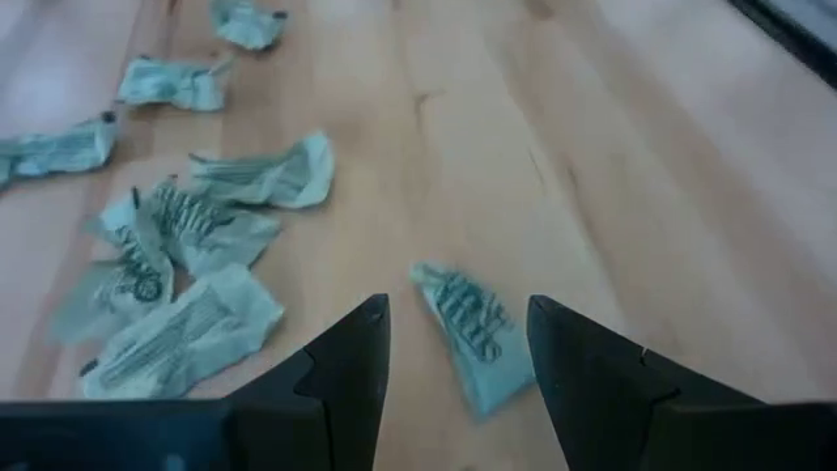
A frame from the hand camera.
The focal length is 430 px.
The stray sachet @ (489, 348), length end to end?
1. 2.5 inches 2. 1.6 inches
2
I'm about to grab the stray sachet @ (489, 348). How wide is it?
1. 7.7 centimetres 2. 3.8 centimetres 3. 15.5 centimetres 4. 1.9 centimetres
4
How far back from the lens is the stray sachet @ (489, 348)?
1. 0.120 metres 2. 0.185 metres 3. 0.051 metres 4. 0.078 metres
1
